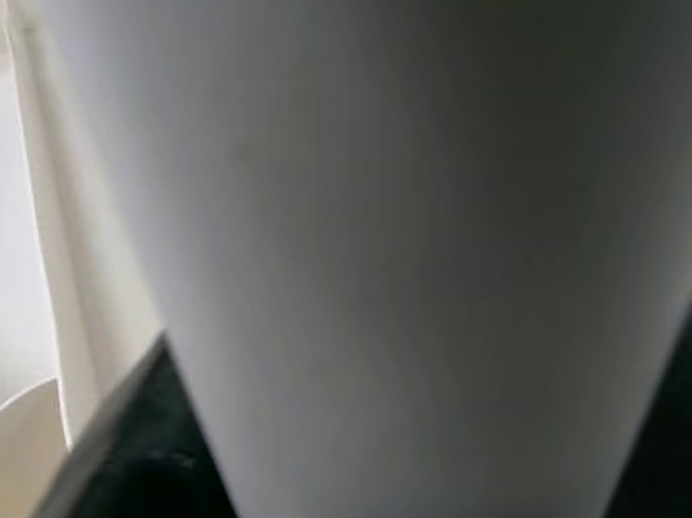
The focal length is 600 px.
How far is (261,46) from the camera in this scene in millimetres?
47

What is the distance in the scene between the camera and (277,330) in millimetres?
58

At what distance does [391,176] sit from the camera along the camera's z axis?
4.9 cm

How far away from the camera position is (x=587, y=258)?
53 mm

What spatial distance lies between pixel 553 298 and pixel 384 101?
0.078 feet

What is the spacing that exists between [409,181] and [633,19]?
0.021m

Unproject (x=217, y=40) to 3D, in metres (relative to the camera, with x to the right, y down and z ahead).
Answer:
(-0.011, -0.018, 0.049)

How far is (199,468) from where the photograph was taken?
63 millimetres

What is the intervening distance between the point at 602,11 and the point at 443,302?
2.7cm

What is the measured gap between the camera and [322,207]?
51 mm

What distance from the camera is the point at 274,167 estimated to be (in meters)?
0.051

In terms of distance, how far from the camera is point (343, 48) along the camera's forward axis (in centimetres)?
4.6

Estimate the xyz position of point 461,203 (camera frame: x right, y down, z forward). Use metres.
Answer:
(0.010, -0.005, 0.049)

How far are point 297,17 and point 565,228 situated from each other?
28 millimetres

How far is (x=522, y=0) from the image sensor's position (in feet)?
0.139

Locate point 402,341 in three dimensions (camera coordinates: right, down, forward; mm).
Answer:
(5, 8, 56)

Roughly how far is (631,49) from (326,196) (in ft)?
0.089

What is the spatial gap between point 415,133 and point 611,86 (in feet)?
0.053
